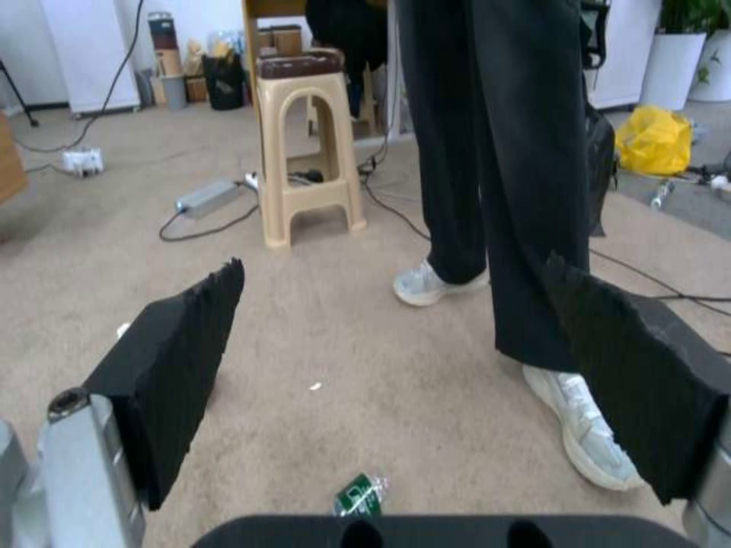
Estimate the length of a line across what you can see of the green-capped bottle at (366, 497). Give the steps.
Physical size ≈ 7.0 cm
Edge pixels: (339, 492), (382, 500)
Size in pixels = √((382 − 339)² + (500 − 492)²) = 44 px
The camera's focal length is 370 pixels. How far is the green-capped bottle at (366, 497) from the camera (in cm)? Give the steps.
Distance = focal length × physical size / size in pixels = 370 × 7.0 / 44 = 58.9 cm
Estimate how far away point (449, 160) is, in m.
0.884
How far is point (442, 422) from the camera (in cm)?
75.0
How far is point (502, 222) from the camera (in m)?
0.703
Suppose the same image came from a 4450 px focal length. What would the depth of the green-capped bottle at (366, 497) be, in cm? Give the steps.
Distance = focal length × physical size / size in pixels = 4450 × 7.0 / 44 = 708.0 cm
